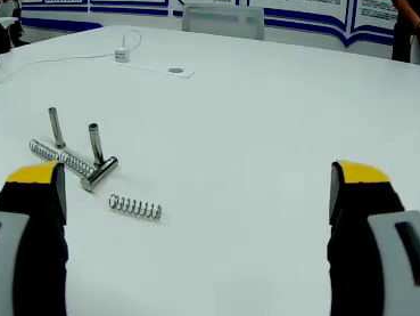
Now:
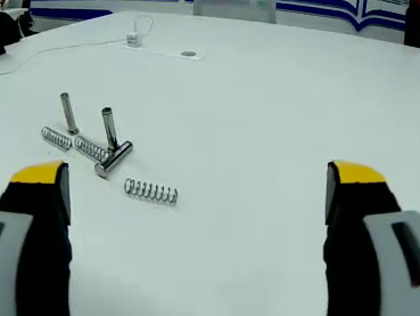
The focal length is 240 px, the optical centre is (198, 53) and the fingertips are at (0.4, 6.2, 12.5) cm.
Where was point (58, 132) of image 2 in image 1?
[46, 146]
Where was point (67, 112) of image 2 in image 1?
[55, 126]
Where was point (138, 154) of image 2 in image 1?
[123, 170]
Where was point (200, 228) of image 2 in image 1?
[185, 242]
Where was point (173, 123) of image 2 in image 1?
[158, 140]
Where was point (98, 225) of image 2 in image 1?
[87, 236]
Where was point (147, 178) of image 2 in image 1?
[131, 194]
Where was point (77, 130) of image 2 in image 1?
[64, 144]
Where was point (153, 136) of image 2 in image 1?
[138, 152]
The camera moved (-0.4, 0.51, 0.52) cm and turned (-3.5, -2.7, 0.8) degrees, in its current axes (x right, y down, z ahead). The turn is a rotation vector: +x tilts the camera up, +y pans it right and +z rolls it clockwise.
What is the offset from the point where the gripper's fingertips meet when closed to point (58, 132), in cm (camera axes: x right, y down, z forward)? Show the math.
In image 1: (46, 146)
Lens distortion: too large to triangulate
Depth ≈ 26.7 cm
Right of the camera ≈ -18.5 cm
Down from the camera ≈ 10.5 cm
From the fingertips = (right, down, depth) - fingertips = (-18.5, 10.5, 26.7) - (0.4, 6.2, 12.5) = (-18.9, 4.3, 14.2) cm
Between the fingers? no
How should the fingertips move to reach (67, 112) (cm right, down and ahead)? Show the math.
In image 1: (55, 126)
Lens distortion: too large to triangulate
Depth ≈ 27.5 cm
Right of the camera ≈ -17.1 cm
Down from the camera ≈ 7.7 cm
From the fingertips = (right, down, depth) - fingertips = (-17.1, 7.7, 27.5) - (0.4, 6.2, 12.5) = (-17.5, 1.5, 15.0) cm
Between the fingers? no
